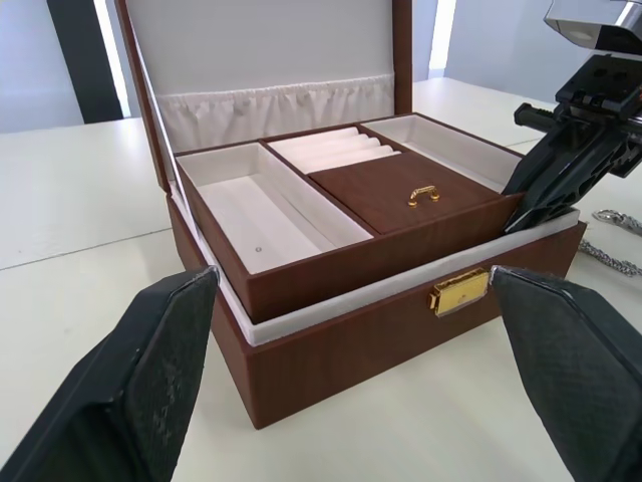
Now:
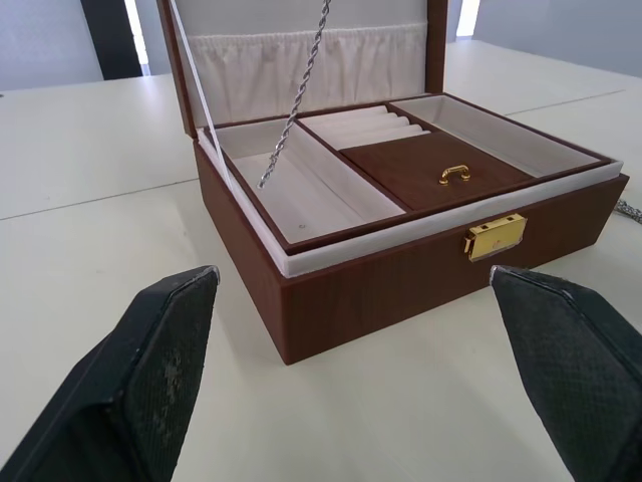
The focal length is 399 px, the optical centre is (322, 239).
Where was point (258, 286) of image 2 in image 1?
[227, 348]
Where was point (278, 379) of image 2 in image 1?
[250, 445]
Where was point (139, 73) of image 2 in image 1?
[120, 116]
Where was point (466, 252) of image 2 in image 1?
[433, 308]
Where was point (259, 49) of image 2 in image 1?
[231, 104]
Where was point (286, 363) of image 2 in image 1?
[257, 427]
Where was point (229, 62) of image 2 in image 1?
[201, 117]
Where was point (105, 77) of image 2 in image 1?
[85, 120]
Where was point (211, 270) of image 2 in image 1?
on the gripper
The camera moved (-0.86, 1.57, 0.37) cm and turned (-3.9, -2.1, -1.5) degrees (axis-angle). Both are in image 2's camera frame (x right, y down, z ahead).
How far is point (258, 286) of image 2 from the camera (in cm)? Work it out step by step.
Same point in image 1: (227, 348)
Lens distortion: small
With the camera's turn undone = (227, 348) rotated by (3.9, 2.1, 1.5) degrees = (241, 316)
Parallax in y = 316 - 286 = 30 px
Pixels from centre = 316 - 239 = 77 px
Depth = (focal length × move down - pixels from centre × move ahead) / parallax = (399 × 1.57 - 77 × 0.37) / 30 = (626.43 - 28.49) / 30 = 597.94 / 30 = 19.9 cm
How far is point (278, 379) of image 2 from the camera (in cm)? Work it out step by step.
Same point in image 1: (250, 445)
Lens distortion: small
With the camera's turn undone = (250, 445) rotated by (3.9, 2.1, 1.5) degrees = (262, 409)
Parallax in y = 409 - 379 = 30 px
Pixels from centre = 409 - 239 = 170 px
Depth = (focal length × move down - pixels from centre × move ahead) / parallax = (399 × 1.57 - 170 × 0.37) / 30 = (626.43 - 62.9) / 30 = 563.53 / 30 = 18.8 cm
